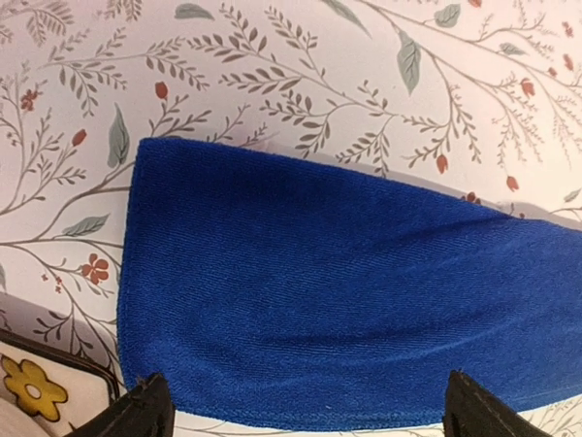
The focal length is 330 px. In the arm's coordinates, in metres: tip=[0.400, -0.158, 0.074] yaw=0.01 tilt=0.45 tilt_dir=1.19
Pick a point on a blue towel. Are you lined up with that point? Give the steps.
Blue towel: pixel (301, 295)
Where the gripper would land: (284, 329)
Offset right in the picture ≈ 0.008 m
Offset up in the picture ≈ 0.018 m
Picture right, in the arm's axes = (cos(yaw), sin(yaw)) = (cos(0.01), sin(0.01)) = (1.000, 0.010)
Picture up, in the arm's axes = (-sin(yaw), cos(yaw)) = (-0.010, 1.000)
Move = offset right × picture right + offset up × picture up = 0.008 × (1.000, 0.010) + 0.018 × (-0.010, 1.000) = (0.008, 0.018) m
Target = tip + move = (0.400, -0.158) + (0.008, 0.018) = (0.408, -0.140) m
Distance to move = √(0.008² + 0.018²) = 0.01970 m
Lined up (within 0.02 m)? 0.01970 < 0.02, so yes
